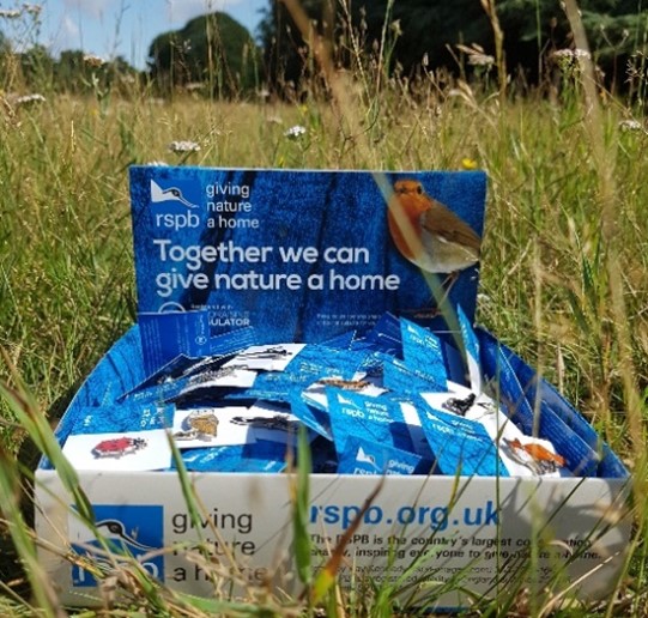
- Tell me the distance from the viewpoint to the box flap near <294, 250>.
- 25.6 in
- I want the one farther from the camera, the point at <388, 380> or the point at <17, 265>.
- The point at <17, 265>
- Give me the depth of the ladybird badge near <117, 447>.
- 20.4 in
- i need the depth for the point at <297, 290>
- 25.8 in
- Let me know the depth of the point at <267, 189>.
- 25.2 in
